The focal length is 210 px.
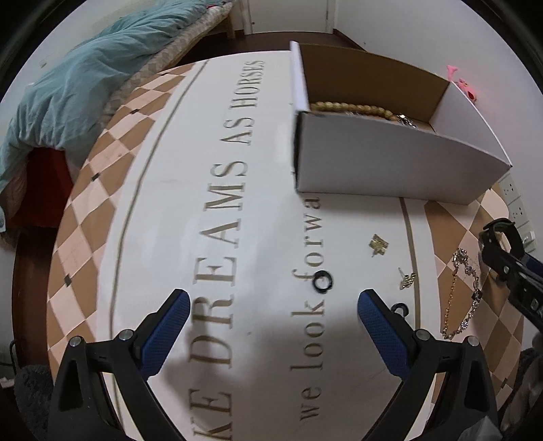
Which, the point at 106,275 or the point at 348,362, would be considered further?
the point at 106,275

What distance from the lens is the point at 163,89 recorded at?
233 mm

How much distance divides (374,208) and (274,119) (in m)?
0.124

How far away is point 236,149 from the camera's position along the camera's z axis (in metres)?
0.168

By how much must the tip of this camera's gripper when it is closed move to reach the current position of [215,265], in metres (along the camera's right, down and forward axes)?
(-0.037, -0.012, 0.001)

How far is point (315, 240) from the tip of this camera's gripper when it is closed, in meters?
0.040

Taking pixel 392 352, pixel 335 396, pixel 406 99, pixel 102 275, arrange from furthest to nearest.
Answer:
pixel 406 99 > pixel 102 275 > pixel 335 396 > pixel 392 352

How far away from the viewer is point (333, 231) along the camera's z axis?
13.6cm

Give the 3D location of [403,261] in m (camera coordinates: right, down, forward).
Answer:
(0.092, 0.021, 0.125)

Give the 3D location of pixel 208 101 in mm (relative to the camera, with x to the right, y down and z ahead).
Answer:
(-75, -151, 202)

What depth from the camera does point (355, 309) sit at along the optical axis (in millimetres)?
116

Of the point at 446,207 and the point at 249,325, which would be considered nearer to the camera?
the point at 249,325

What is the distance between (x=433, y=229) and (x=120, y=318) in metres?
0.257

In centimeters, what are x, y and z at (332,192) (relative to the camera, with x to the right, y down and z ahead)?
(4.3, -2.8, 14.5)

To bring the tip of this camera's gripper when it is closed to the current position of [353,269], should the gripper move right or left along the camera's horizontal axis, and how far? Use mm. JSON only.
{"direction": "right", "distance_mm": 52}

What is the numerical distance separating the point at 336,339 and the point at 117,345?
116 millimetres

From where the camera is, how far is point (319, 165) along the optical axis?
117 mm

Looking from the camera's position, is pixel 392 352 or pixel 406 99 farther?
pixel 406 99

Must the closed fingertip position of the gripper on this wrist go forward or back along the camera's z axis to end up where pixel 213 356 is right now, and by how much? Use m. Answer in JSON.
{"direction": "back", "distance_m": 0.022}

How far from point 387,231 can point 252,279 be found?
0.100 meters

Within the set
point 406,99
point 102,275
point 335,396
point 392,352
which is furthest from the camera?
point 406,99

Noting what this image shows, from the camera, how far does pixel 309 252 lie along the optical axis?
0.132m

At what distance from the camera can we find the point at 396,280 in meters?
0.121

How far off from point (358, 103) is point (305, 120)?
147 mm

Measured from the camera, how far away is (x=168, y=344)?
0.079 meters

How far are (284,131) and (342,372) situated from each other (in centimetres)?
19.4

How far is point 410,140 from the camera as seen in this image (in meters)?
0.086
